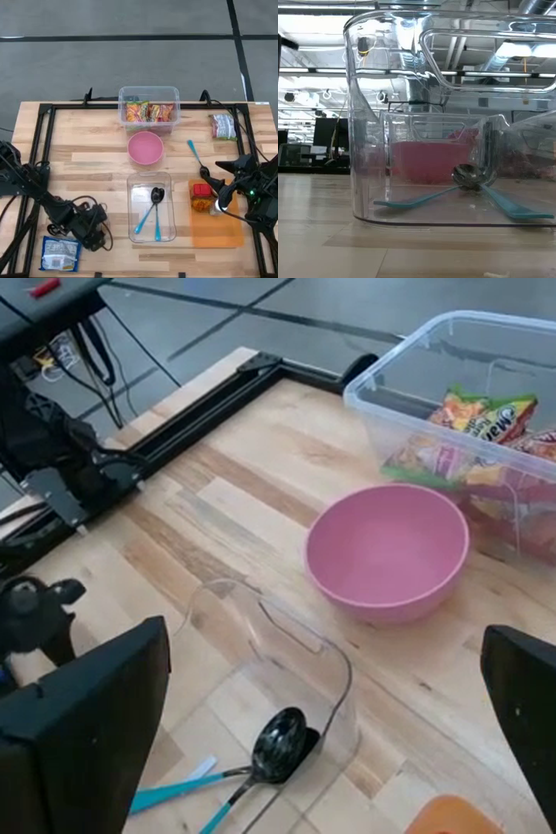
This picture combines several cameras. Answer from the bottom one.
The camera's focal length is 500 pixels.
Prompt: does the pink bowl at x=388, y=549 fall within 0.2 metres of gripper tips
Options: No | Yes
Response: No

